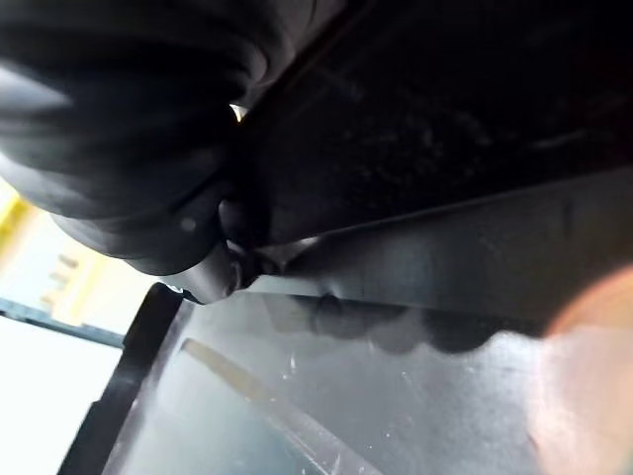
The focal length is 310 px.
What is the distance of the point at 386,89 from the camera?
0.062 m

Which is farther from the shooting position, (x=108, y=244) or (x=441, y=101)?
(x=108, y=244)

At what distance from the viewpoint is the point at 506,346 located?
2.79 inches

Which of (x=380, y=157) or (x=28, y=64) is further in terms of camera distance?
(x=380, y=157)

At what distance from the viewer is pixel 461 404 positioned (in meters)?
0.080

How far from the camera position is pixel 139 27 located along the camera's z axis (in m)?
0.051

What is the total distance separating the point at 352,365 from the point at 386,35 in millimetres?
82

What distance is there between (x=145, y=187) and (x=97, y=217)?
0.047 ft

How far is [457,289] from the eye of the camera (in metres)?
0.077

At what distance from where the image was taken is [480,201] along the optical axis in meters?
0.079

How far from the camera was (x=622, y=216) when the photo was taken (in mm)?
56

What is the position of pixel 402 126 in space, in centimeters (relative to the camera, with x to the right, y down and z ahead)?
(2.2, -2.8, 6.7)

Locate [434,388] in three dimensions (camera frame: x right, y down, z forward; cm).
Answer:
(3.1, 3.2, 7.4)

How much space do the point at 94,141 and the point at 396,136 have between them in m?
0.062

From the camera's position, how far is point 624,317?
7.0 centimetres

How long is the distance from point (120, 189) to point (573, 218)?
0.315 ft

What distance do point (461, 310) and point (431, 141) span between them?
0.040 m

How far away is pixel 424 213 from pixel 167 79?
72mm

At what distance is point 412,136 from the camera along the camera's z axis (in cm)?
6.8

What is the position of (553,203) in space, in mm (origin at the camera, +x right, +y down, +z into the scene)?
(53, -11, 66)

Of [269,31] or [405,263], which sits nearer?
[269,31]
